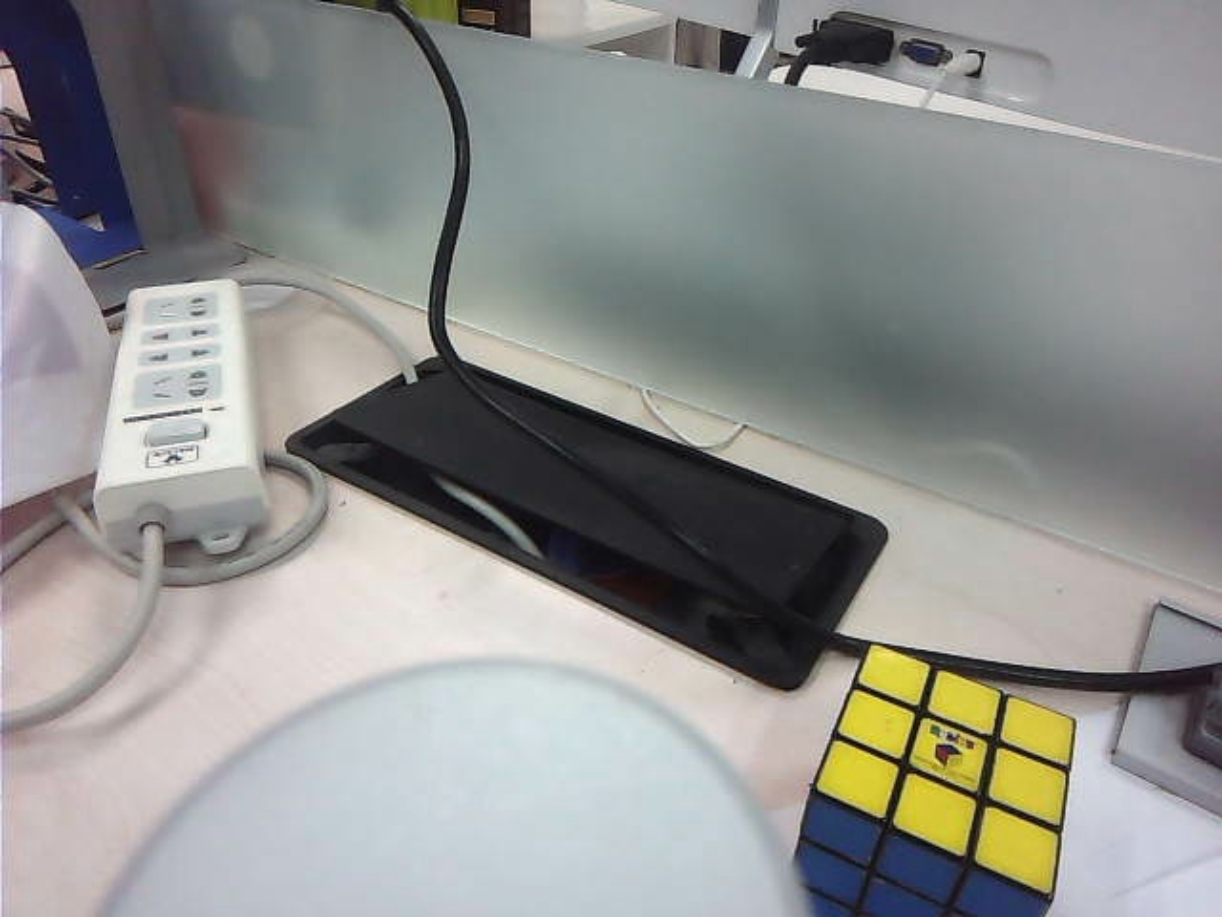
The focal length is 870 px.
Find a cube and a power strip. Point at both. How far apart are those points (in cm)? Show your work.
Cube: pixel (936, 805), depth ~ 21.1 cm
Power strip: pixel (182, 402), depth ~ 36.7 cm
Gap across the image ~ 28.2 cm
Depth gap = 36.7 - 21.1 = 15.6 cm
Total distance = sqrt(gap across the image**2 + depth gap**2) = sqrt(28.2**2 + 15.6**2) = 32.2 cm
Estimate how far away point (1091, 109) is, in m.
0.417
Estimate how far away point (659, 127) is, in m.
0.395
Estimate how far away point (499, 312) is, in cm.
50.8
